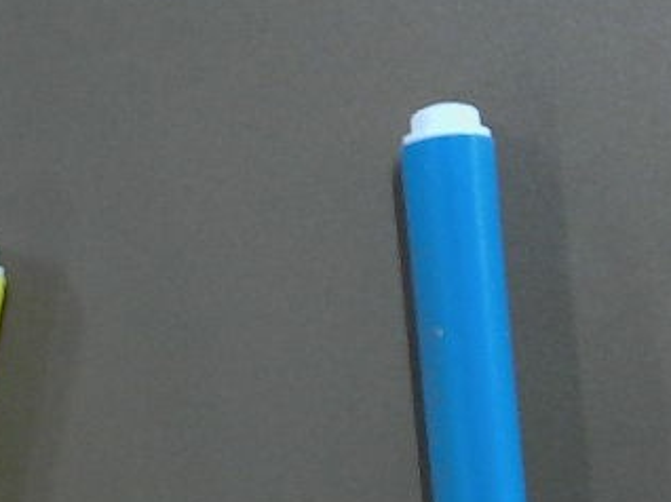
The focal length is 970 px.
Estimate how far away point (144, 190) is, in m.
0.174
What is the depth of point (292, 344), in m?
0.173
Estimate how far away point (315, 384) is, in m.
0.173
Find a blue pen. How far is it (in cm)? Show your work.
Pixel: (448, 171)
Opposite edges: (429, 448), (519, 440)
Size in pixels = √((519 − 429)² + (448 − 440)²) = 90 px
True size ≈ 1.5 cm
Depth = focal length × true size ÷ size in pixels = 970 × 1.5 ÷ 90 = 16.2 cm
